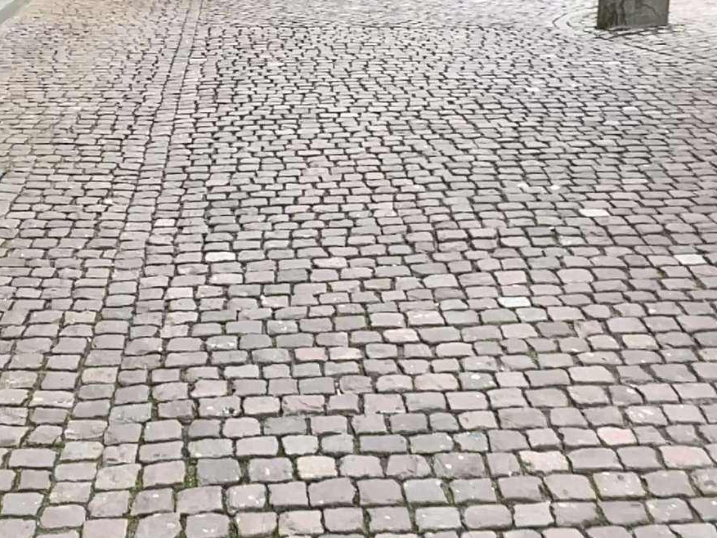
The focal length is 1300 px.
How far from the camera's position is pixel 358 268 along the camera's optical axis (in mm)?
4287

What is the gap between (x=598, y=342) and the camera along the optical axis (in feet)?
12.2

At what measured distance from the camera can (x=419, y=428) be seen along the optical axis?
3.22 m

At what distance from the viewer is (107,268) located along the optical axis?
431 centimetres

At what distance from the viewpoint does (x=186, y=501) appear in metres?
2.90

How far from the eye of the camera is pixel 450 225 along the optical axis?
4684 millimetres

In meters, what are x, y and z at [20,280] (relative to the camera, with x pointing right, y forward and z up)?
(-1.10, 4.20, -0.04)

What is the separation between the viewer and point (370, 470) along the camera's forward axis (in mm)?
3022

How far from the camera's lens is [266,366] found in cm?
357

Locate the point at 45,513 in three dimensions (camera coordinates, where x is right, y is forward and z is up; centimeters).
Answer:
(-69, 285, -54)

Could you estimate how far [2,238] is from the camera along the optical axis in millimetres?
4584
